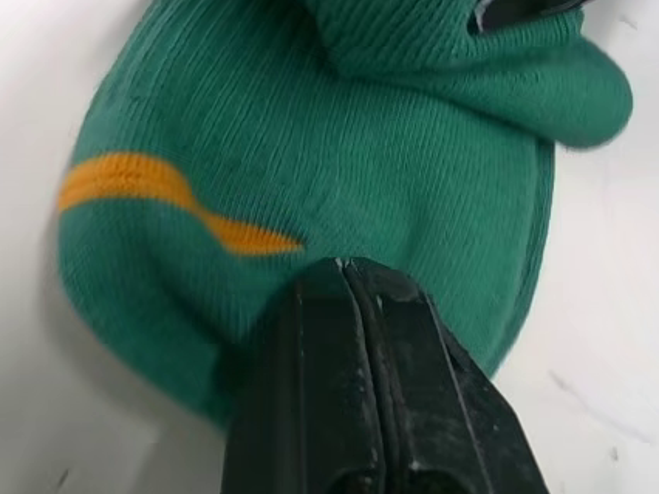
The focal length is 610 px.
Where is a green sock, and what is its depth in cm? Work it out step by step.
Position in the image: (302, 107)
Edge pixels: (125, 48), (547, 208)
Size in the image = √((547 - 125)² + (208 - 48)²) = 451 px
Real size ≈ 8.3 cm
Depth = focal length · real size / size in the image = 610 · 8.3 / 451 = 11.2 cm
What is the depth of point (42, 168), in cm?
10.4
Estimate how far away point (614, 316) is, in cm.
11.8
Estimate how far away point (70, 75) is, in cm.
11.4
